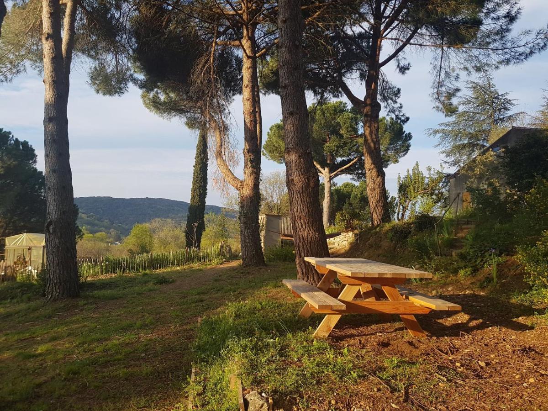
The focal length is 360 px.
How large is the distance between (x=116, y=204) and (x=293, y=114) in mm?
61962

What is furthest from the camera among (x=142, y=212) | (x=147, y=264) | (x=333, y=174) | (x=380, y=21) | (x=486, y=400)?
(x=142, y=212)

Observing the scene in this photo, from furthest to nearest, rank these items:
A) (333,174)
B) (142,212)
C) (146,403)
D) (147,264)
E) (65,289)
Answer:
(142,212), (333,174), (147,264), (65,289), (146,403)

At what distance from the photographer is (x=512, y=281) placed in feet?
15.7

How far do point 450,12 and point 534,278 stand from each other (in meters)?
6.79

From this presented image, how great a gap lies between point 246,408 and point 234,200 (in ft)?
72.5

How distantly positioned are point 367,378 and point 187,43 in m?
10.5

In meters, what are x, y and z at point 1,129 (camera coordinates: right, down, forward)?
(-17.27, -4.79, 23.02)

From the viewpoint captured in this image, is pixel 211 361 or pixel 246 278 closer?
pixel 211 361

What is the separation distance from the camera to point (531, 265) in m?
4.12

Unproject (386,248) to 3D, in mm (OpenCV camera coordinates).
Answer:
(2657, 1008, 8570)

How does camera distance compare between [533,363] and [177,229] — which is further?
[177,229]

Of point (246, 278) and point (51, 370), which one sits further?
point (246, 278)

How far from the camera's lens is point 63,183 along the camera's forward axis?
7285mm

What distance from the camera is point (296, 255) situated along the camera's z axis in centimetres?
533

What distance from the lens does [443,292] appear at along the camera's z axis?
5051mm

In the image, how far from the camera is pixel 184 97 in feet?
42.2

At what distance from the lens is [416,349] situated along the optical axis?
10.3 ft

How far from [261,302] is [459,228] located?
474 centimetres

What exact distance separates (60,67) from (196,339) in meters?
6.77

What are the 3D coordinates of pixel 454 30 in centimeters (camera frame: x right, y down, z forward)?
(470, -456, 948)

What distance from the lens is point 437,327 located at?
3734mm

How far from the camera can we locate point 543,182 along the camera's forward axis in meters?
4.92
